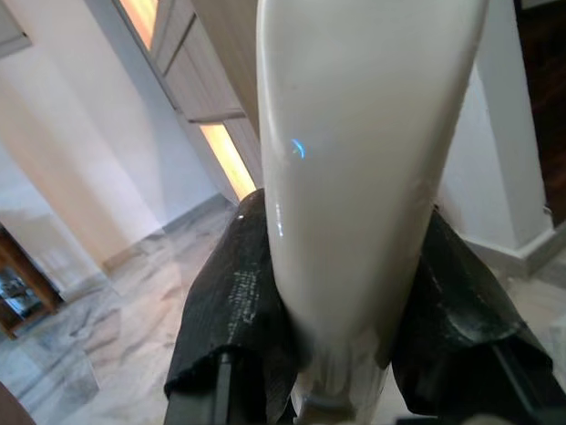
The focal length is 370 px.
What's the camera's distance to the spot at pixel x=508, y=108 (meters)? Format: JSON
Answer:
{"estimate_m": 0.952}
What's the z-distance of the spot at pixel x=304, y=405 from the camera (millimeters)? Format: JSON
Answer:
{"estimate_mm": 76}
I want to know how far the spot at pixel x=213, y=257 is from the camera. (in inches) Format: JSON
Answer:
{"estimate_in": 2.7}
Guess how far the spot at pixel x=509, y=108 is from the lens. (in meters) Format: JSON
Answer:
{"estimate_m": 0.954}
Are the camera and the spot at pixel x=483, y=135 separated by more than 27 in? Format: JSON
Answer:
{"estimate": true}
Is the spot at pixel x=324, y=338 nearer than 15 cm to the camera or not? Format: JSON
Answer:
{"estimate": true}
